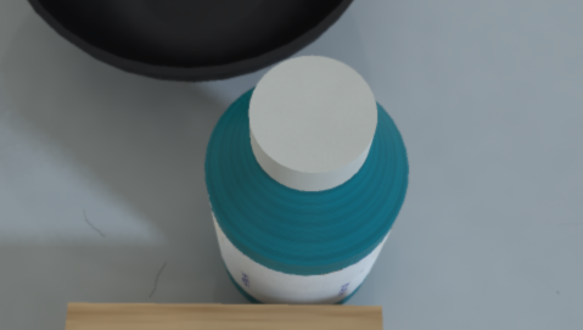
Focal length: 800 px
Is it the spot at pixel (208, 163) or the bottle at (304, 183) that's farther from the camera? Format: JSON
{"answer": "spot at pixel (208, 163)"}
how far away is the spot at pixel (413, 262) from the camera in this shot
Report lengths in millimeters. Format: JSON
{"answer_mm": 292}
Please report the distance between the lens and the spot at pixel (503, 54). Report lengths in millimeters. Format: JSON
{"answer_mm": 323}
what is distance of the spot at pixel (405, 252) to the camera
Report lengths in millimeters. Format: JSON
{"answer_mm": 293}
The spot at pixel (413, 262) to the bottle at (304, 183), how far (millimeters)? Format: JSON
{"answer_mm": 117}
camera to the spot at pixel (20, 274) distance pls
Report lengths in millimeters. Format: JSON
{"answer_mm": 287}
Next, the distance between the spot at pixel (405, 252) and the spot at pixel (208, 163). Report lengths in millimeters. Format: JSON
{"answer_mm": 106}
